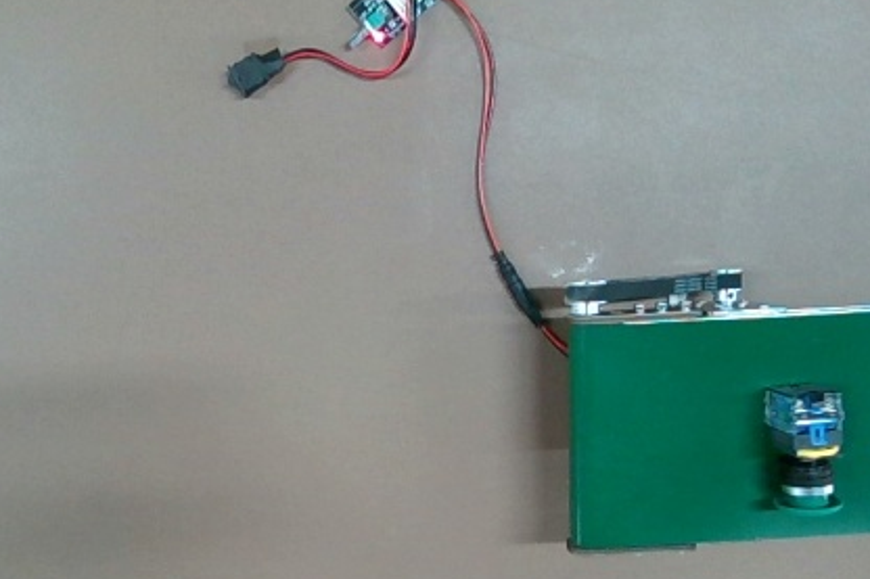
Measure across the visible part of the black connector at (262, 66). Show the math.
Real span: about 3.7 cm
Endpoints: (233, 85), (281, 55)
Span in the image = sqrt((281 - 233)^2 + (85 - 55)^2) = 57 px
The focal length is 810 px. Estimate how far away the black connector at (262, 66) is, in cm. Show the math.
Depth = focal length * real span / span in the image = 810 * 3.7 / 57 = 52.6 cm
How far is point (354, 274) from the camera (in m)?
0.570
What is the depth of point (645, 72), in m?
0.541
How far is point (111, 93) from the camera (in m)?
0.548
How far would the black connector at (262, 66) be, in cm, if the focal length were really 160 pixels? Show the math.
Depth = focal length * real span / span in the image = 160 * 3.7 / 57 = 10.4 cm
